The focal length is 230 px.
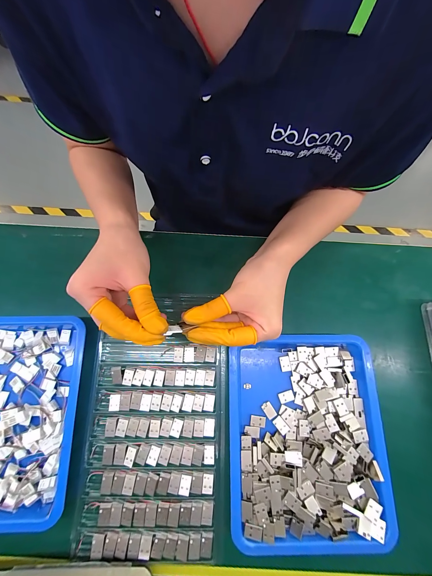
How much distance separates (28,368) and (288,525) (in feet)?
1.14

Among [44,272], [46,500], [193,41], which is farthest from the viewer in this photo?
[44,272]

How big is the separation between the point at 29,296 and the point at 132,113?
0.898 feet

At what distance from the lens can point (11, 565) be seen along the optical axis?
0.23 metres

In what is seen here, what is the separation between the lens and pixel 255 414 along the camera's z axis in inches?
10.84

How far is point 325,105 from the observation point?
0.17 meters

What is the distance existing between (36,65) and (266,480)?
1.557ft

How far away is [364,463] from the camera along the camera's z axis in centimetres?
25.1

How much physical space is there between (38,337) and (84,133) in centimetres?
26.2

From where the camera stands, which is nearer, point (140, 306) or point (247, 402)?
point (140, 306)

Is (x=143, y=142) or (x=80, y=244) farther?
(x=80, y=244)

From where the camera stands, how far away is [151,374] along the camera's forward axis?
28.1cm

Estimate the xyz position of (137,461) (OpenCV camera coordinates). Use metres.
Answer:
(-0.090, 0.197, 0.257)

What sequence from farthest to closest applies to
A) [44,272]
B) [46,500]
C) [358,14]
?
[44,272] → [46,500] → [358,14]

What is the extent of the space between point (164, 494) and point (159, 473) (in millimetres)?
21

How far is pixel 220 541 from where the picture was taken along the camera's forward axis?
0.25 metres

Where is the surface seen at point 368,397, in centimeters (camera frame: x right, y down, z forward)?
(18.0, 13.0, 26.7)

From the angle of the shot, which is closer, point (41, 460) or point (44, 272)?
point (41, 460)

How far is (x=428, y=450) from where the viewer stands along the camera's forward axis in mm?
287

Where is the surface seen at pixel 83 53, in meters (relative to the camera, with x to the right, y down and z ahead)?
(-0.113, -0.201, 0.193)

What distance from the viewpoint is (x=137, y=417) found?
27.2 cm

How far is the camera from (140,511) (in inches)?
9.73

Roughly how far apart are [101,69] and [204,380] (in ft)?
1.08
